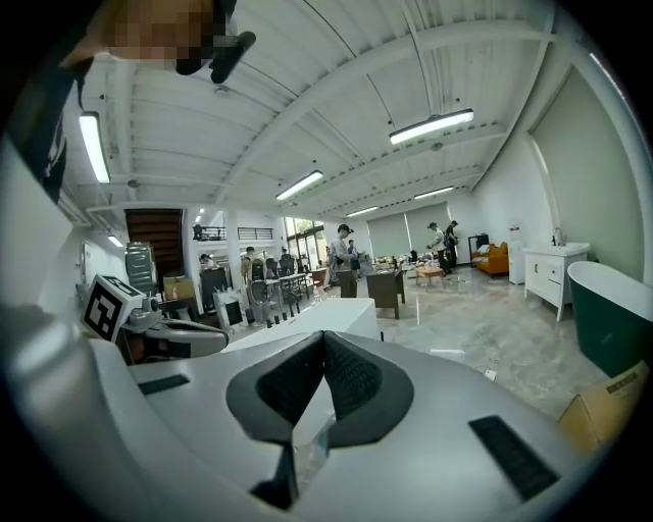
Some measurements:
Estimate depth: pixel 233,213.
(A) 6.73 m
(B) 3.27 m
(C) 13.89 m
B
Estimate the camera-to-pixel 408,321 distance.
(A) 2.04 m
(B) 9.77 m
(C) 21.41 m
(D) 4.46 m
A
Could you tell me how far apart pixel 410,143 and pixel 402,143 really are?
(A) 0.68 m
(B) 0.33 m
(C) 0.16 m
C
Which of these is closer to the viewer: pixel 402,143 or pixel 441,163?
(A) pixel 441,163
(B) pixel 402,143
B
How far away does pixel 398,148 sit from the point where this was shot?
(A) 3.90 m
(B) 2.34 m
B
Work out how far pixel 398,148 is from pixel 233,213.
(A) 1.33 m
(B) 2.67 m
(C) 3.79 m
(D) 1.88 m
C
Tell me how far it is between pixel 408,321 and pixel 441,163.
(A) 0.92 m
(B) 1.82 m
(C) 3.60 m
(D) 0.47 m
C
